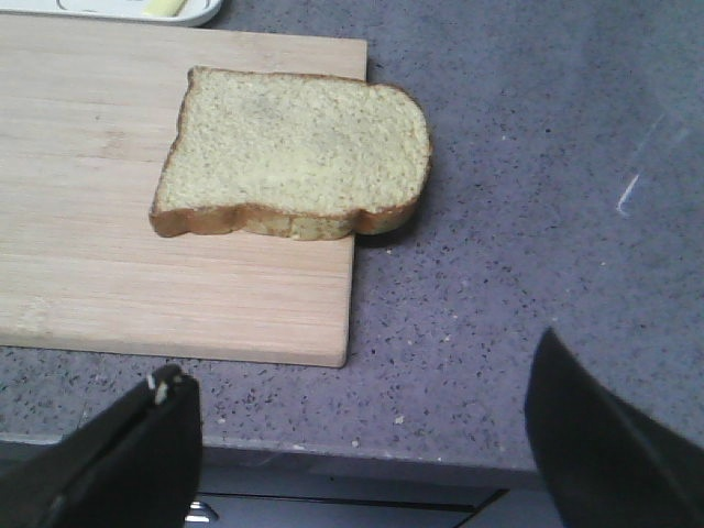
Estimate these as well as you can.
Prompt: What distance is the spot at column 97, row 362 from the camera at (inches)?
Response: 10.1 inches.

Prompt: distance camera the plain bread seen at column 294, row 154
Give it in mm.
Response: 293 millimeters.

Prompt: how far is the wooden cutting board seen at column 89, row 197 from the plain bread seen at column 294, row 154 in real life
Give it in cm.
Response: 11.2 centimeters.

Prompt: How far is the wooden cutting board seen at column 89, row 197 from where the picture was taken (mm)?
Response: 292 millimeters.

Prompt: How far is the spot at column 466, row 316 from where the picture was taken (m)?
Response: 0.277 meters.

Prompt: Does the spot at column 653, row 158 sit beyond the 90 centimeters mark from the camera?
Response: Nope.

